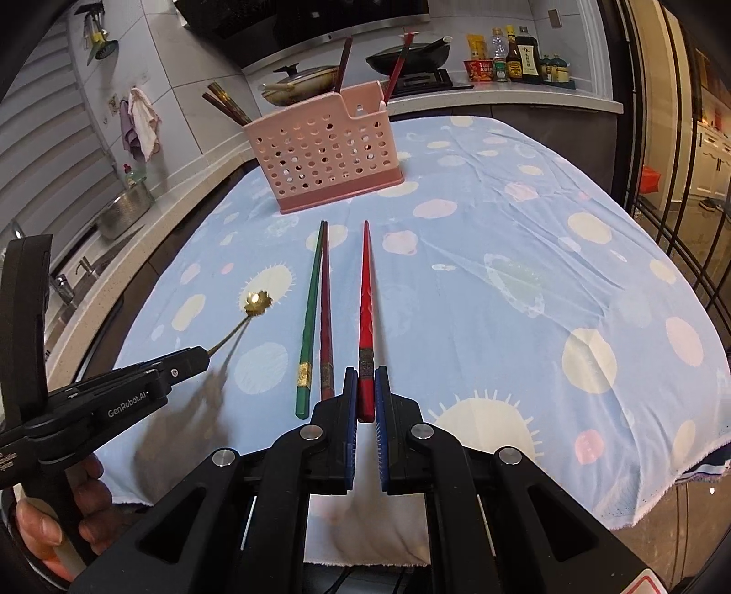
the point at (300, 454) camera depth = 0.063 metres
the point at (301, 336) camera range = 0.212 metres
which farther the point at (350, 500) vs the point at (481, 86) = the point at (481, 86)
depth to the point at (322, 278) = 0.251 metres
the point at (494, 409) depth value = 0.137 metres
sensor-to-point at (201, 442) distance = 0.165 metres
